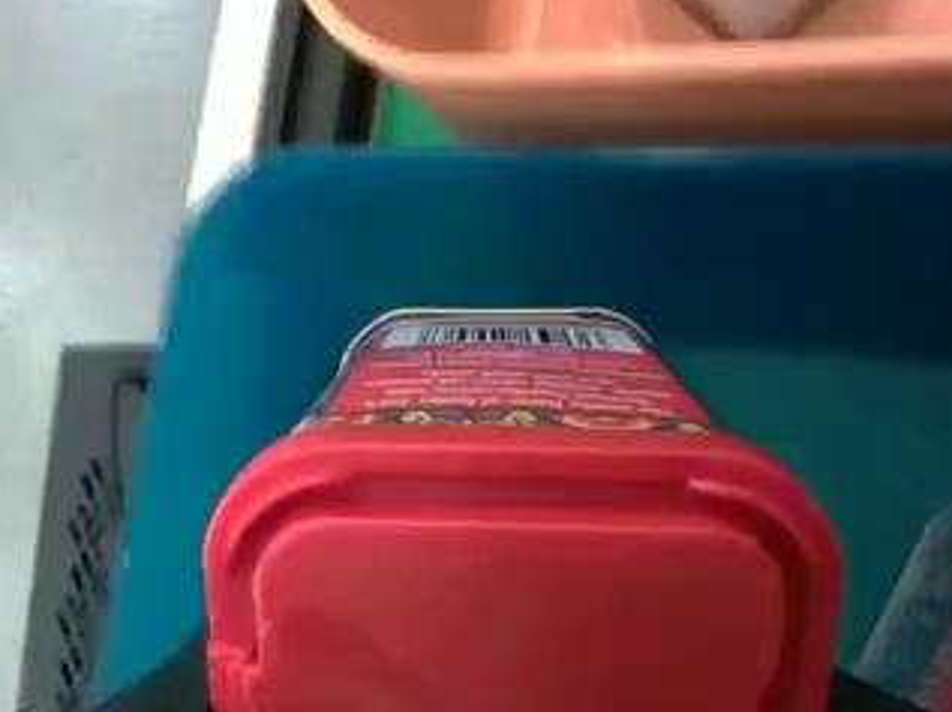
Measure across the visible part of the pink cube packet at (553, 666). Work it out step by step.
Actual span: about 4.8 cm
Endpoints: (208, 666), (830, 666)
Span in pixels = 830 - 208 = 622 px
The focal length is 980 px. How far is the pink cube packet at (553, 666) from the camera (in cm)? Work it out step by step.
Depth = focal length * actual span / span in pixels = 980 * 4.8 / 622 = 7.6 cm
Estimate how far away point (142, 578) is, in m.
0.153
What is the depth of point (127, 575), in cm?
15.1
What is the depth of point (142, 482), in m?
0.151
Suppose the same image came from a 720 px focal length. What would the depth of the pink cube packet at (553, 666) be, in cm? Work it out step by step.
Depth = focal length * actual span / span in pixels = 720 * 4.8 / 622 = 5.6 cm
